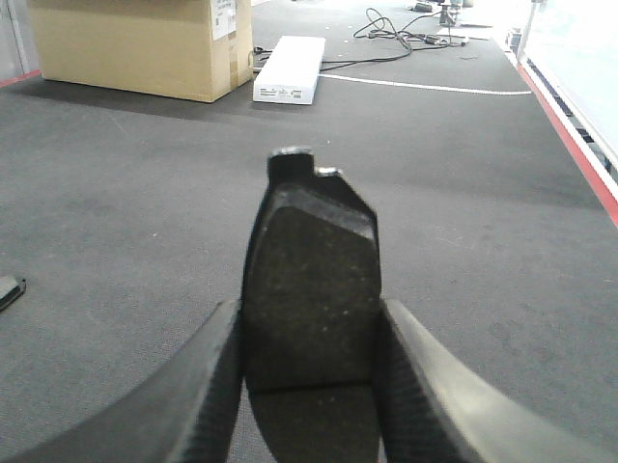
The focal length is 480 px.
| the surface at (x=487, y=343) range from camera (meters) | 0.477 |
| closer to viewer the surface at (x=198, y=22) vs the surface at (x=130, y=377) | surface at (x=130, y=377) |
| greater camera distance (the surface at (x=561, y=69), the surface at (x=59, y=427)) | surface at (x=561, y=69) |
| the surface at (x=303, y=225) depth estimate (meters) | 0.114 |
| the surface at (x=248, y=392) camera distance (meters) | 0.120 |
